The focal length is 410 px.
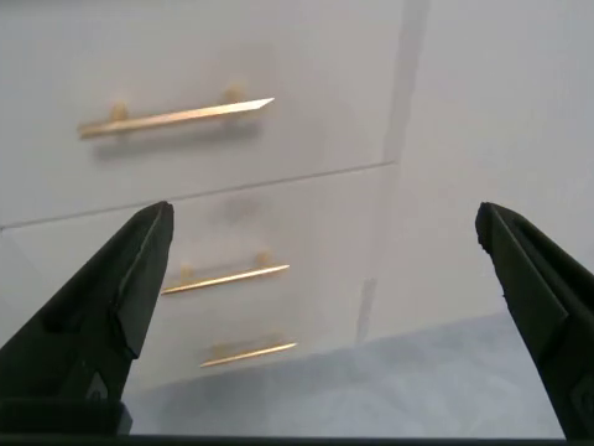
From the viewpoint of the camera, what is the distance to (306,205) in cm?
48.5

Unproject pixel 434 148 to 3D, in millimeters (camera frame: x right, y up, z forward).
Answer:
(159, 87, 465)

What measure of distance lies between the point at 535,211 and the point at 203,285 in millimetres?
493

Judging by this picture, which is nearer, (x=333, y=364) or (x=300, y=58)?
(x=300, y=58)

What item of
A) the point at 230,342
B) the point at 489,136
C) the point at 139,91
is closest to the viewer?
the point at 139,91

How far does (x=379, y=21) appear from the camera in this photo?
34.5cm

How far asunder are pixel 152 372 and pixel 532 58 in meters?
0.74

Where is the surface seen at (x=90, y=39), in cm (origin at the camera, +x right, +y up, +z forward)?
(-15.6, 13.9, 30.1)

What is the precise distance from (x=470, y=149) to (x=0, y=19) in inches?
18.21

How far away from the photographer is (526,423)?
0.80m

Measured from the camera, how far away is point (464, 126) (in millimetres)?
452

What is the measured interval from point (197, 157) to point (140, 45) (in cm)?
12.1

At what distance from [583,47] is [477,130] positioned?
0.415 ft

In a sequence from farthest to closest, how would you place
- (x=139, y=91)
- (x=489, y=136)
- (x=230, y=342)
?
(x=230, y=342) > (x=489, y=136) > (x=139, y=91)

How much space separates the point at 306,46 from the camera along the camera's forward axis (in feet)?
1.14

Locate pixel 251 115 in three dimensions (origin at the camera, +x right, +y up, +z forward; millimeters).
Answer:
(-43, 103, 386)

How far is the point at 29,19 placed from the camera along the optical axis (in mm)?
280

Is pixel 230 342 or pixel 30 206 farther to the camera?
pixel 230 342

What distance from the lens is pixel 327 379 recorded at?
886 millimetres

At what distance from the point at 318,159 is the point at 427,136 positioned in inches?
4.95

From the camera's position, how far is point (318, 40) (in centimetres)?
34.4

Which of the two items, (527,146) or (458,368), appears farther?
(458,368)

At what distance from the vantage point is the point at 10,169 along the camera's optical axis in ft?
1.21
